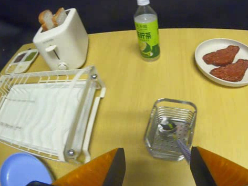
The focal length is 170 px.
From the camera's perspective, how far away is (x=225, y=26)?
2.118 feet

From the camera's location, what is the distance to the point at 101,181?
0.096 metres

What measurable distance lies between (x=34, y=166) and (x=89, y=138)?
0.173m

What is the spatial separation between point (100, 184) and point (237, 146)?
0.320 m

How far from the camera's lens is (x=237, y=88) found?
37.4cm

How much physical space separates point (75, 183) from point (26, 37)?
101.7 centimetres

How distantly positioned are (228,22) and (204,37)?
24.8cm

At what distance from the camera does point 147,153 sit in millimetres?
334

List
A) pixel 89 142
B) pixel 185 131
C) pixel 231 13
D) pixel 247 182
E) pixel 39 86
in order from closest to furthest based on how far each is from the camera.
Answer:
pixel 247 182 < pixel 185 131 < pixel 89 142 < pixel 39 86 < pixel 231 13

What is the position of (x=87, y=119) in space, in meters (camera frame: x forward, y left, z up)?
(0.409, 0.090, -0.073)

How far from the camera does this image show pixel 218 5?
561 mm

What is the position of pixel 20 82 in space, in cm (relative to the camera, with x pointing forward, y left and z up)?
(57.1, 39.7, 3.7)

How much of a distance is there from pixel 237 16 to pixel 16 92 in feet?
3.244

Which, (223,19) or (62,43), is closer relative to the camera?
(62,43)

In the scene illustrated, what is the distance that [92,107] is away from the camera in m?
0.438

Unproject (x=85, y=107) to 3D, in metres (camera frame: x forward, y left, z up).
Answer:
(0.431, 0.099, -0.042)

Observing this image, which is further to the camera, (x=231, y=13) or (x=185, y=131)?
(x=231, y=13)

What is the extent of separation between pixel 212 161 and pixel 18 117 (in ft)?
1.753

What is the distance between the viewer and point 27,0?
2.048 ft

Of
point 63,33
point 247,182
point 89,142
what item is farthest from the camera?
point 63,33

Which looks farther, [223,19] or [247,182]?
[223,19]

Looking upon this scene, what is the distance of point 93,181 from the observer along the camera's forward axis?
95mm

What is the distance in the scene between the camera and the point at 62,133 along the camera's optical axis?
0.397 m
